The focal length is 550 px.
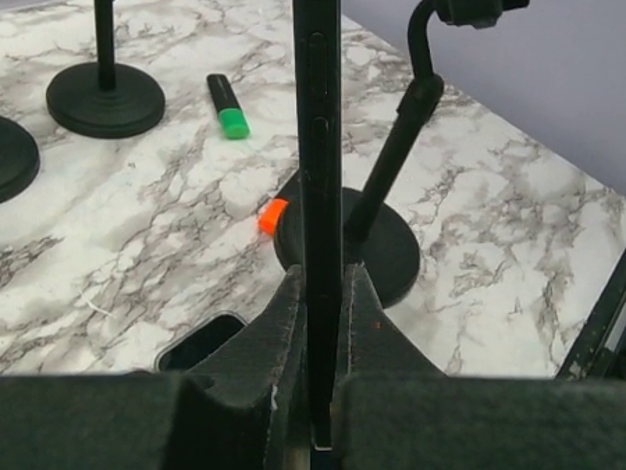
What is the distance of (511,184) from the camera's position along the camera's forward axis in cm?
64.4

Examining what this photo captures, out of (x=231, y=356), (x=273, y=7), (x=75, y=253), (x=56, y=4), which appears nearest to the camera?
(x=231, y=356)

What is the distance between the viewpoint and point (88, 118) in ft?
1.757

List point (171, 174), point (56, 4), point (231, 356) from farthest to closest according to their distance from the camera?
point (56, 4) > point (171, 174) > point (231, 356)

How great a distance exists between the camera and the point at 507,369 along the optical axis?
0.468m

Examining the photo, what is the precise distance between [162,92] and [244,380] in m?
0.561

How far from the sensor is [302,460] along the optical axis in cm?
9.3

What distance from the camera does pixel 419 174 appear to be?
61.7cm

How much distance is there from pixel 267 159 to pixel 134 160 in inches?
5.17

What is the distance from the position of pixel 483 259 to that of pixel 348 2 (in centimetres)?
52.1

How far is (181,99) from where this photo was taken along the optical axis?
0.611 meters

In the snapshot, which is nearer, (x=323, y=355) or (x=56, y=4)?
(x=323, y=355)

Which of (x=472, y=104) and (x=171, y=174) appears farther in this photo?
(x=472, y=104)

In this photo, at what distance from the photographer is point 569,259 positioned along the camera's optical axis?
1.901ft

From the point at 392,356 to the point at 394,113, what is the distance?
0.634 metres

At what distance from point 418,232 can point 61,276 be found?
32.4 centimetres

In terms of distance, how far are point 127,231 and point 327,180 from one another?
40.9 centimetres

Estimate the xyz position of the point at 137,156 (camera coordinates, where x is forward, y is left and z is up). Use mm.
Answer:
(539, 170, 77)

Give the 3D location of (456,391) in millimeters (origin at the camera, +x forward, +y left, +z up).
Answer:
(33, -9, -10)

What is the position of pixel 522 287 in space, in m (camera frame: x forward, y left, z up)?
(0.537, -0.211, -0.053)

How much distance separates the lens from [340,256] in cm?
11.0

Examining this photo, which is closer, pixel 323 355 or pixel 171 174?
pixel 323 355

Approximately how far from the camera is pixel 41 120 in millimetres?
542
